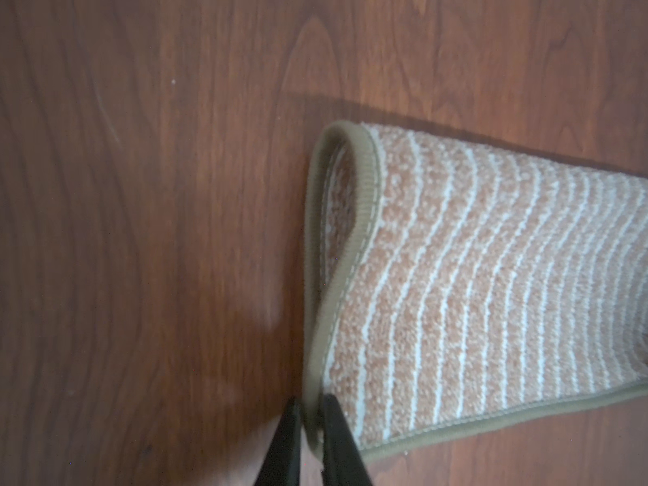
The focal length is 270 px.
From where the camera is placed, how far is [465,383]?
0.118m

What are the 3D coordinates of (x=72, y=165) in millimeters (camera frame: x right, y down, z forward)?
(-69, -20, 72)

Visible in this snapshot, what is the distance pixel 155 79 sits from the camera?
0.258ft

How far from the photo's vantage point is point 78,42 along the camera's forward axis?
2.81 inches

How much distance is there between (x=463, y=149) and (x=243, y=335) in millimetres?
106

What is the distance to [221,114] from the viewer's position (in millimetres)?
86

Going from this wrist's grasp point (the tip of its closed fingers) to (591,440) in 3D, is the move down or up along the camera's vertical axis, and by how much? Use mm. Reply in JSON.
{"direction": "down", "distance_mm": 70}

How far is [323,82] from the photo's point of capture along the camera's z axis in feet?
0.322

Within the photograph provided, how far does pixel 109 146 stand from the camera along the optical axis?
7.5 cm

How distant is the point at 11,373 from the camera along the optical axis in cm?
7.0

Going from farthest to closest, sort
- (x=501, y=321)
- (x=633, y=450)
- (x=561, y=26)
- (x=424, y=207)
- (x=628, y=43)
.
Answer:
(x=633, y=450) > (x=628, y=43) > (x=561, y=26) > (x=501, y=321) > (x=424, y=207)

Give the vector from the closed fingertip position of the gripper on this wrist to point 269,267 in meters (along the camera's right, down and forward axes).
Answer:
(-0.016, -0.044, 0.000)

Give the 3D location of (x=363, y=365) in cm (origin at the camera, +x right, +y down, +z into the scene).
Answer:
(1.4, 4.1, 9.7)

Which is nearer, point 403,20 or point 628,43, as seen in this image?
point 403,20

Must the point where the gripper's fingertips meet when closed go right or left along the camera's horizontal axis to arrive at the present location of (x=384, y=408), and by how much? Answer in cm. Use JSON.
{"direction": "right", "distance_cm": 2.5}

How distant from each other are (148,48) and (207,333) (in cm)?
8.2

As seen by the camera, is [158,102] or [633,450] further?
[633,450]

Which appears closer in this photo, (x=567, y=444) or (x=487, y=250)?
(x=487, y=250)

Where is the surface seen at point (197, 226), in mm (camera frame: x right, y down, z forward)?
(-40, -5, 85)

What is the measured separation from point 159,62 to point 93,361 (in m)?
0.084

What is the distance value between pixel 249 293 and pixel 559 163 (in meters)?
0.171

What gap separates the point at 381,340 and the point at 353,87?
8.8cm

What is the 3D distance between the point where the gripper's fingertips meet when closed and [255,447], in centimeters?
2.8

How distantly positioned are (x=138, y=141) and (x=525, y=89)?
0.169 m

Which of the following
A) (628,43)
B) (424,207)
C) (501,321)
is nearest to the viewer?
(424,207)

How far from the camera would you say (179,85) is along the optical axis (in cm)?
8.1

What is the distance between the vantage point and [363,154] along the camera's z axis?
3.31 inches
